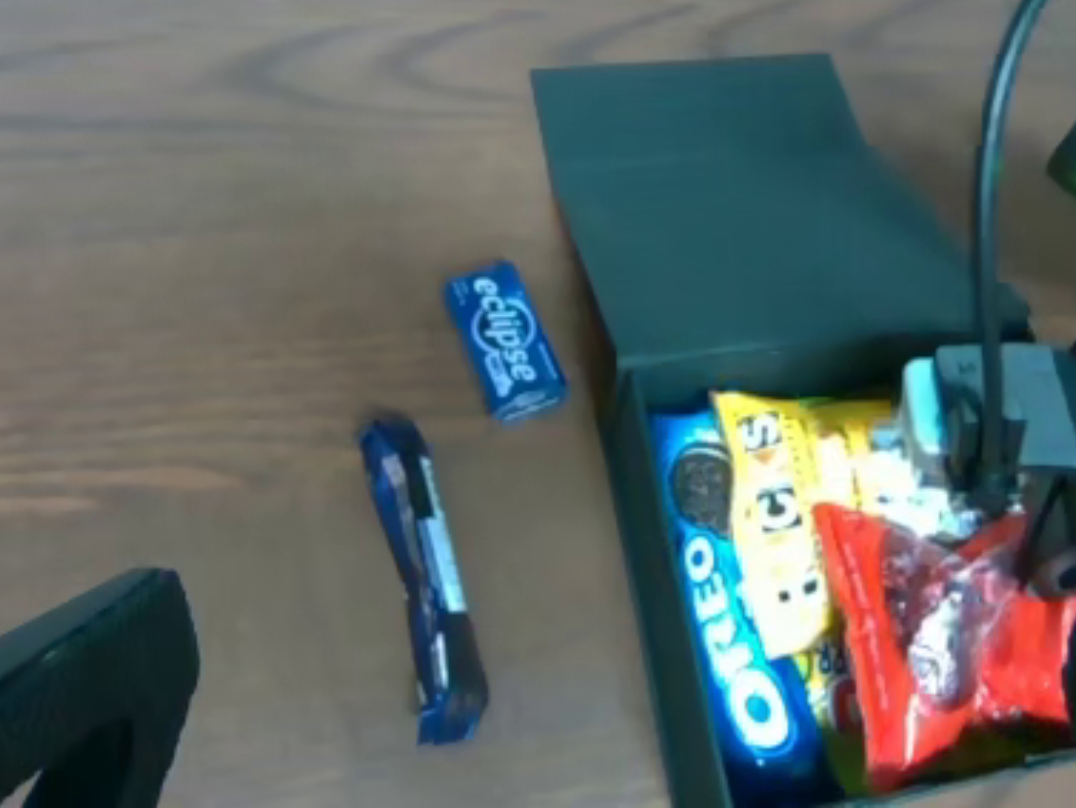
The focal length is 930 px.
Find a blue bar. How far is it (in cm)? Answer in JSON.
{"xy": [420, 612], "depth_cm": 38.7}
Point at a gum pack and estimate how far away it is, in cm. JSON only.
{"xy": [509, 338], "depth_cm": 45.8}
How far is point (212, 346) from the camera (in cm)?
46.0
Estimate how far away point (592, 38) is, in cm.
59.6
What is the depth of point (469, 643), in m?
0.389
